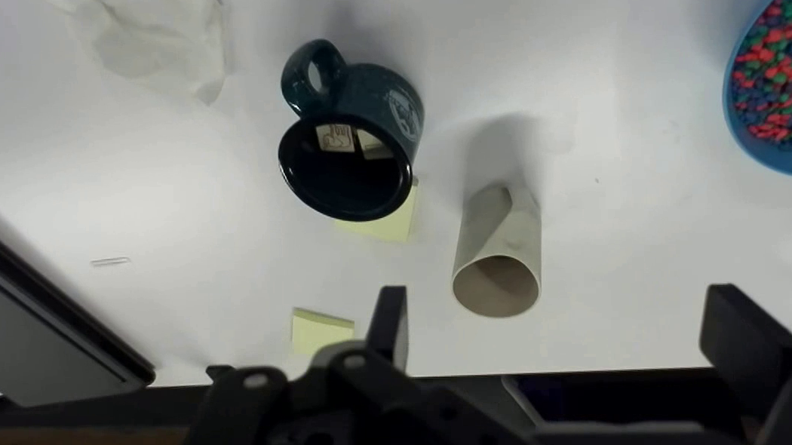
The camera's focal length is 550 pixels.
**With the origin at the dark mug and x increasing to the left in the image, is the cup's x coordinate positive or negative?**
Negative

**Suppose the gripper picks items starting from the bottom of the frame and working up. Which of the cup or the handle does it pick second?**
The handle

**Treating the picture as a map oriented with north at the top, which is further south: the dark mug or the cup?**
The cup

**Would shifting the handle to the left, in the camera's view, reduce its clearance from the cup?**
No

**With the dark mug in the right hand and the handle in the left, each pinched across its width, which hand has the smaller gap between its fingers, left arm or right arm?**
Left arm

**Measuring distance in pixels from the image's bottom edge, which of the dark mug or the handle is closer?**
The dark mug

